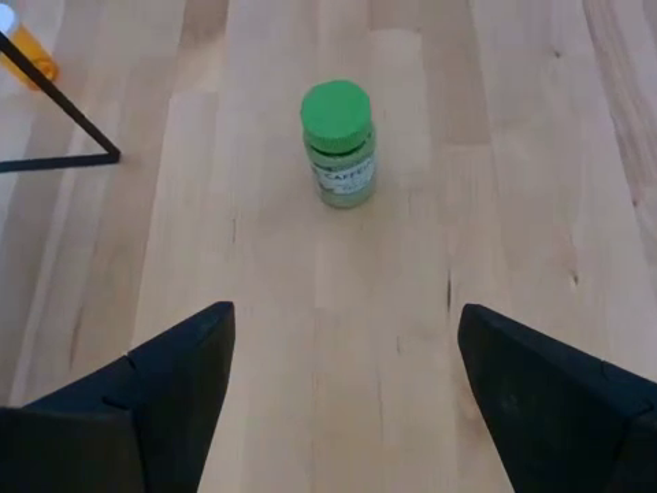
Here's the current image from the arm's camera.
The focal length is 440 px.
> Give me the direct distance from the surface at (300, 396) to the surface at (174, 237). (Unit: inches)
6.4in
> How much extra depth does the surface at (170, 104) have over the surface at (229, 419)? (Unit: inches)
4.3in
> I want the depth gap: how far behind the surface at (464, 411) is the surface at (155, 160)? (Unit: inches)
3.8in
